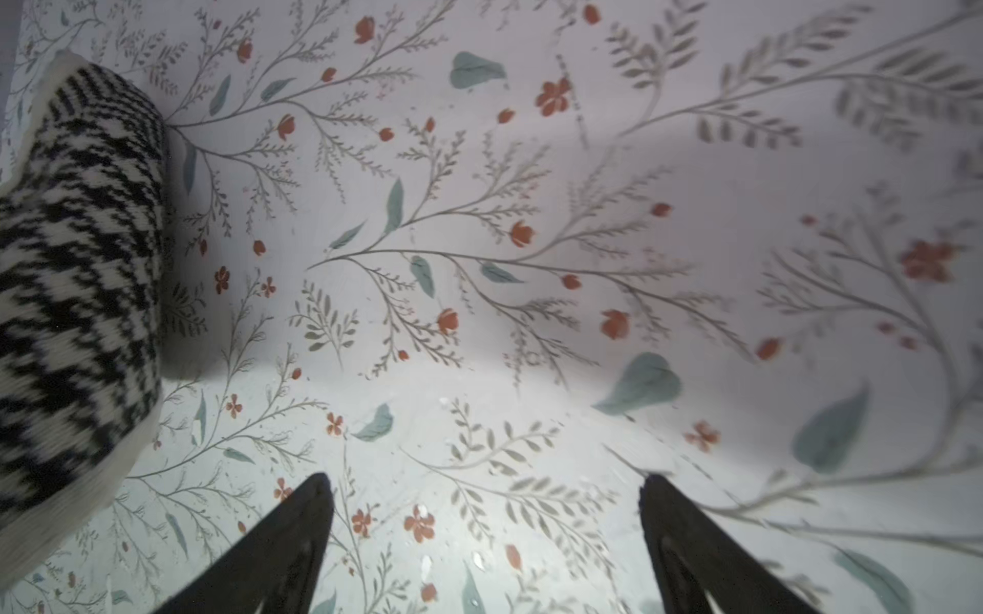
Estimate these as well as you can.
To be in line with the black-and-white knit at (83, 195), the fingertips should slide 8.3 inches left.
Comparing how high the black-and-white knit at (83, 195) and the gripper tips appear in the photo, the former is higher.
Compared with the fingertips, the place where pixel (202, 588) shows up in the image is lower.
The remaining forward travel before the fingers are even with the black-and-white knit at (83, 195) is 4.6 inches.
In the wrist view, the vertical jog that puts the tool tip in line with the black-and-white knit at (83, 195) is 2.2 inches up.
